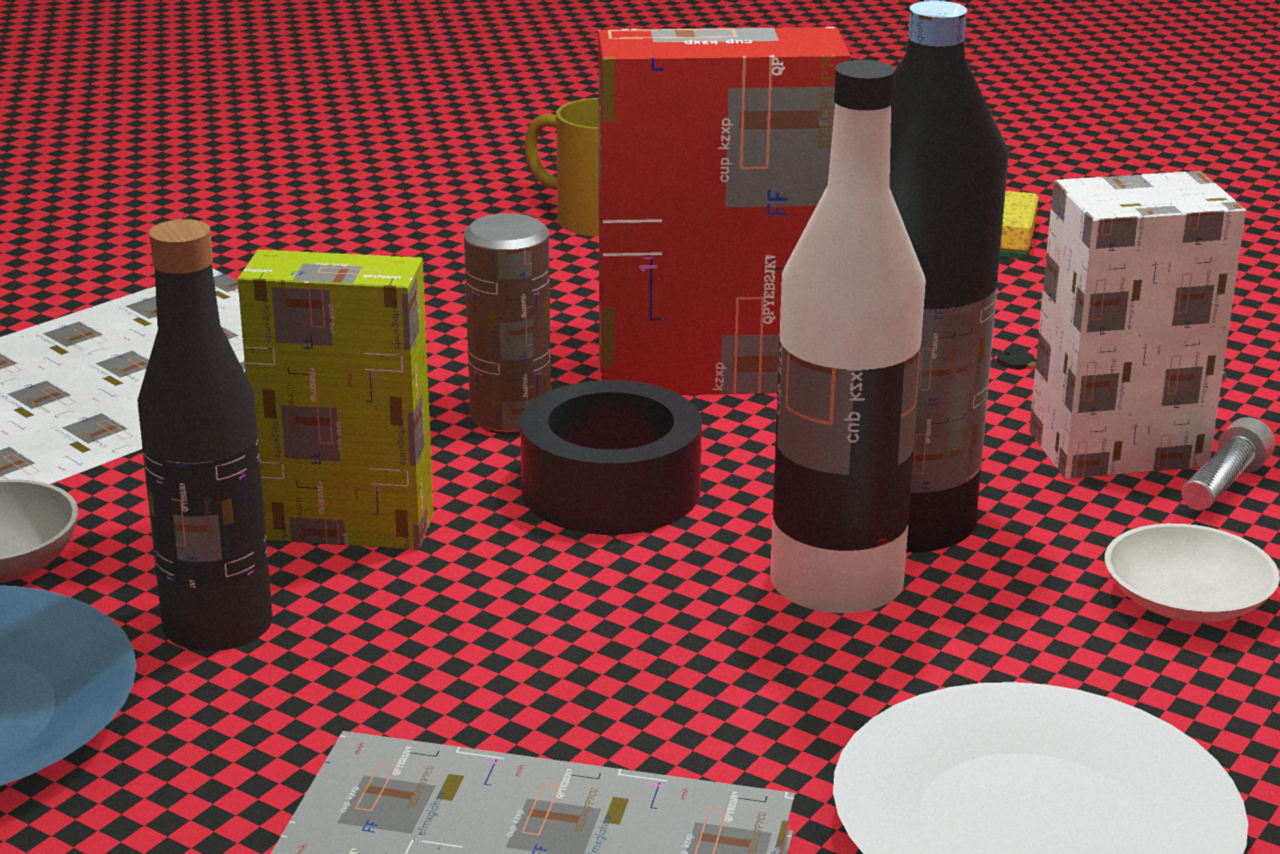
I'm trying to figure out if the box at pixel (1134,322) or the bottle at pixel (201,457) is closer to the camera. Which?
Answer:
The bottle
I'm trying to figure out if the surface at (97,330) or the surface at (1195,216) is closer to the camera. Which?
Answer:
The surface at (1195,216)
I'm trying to figure out if the bolt at pixel (1230,461) or the surface at (245,500) is closer to the camera. Which?
Answer:
The surface at (245,500)
I'm trying to figure out if the surface at (82,129) or the surface at (518,319) is closer to the camera. Which?
Answer:
The surface at (518,319)
What depth does the camera see the surface at (409,311) at?
Answer:
1.20 m
